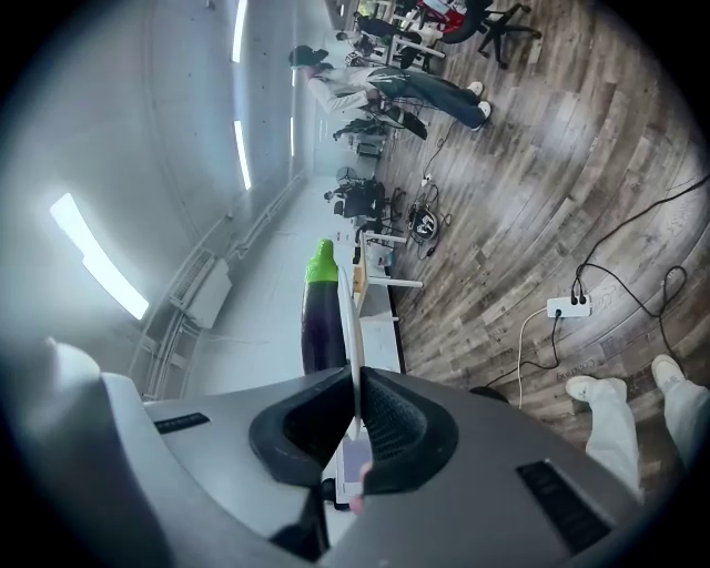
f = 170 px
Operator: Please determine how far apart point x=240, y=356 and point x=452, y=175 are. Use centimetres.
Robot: About 342.4 centimetres
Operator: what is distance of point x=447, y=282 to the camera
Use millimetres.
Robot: About 1532 millimetres
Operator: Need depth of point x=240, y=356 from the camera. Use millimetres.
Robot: About 1961 millimetres
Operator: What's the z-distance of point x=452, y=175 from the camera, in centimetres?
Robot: About 142.5 centimetres
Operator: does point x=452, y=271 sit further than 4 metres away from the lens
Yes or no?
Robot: No
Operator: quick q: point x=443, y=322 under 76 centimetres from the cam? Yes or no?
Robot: No
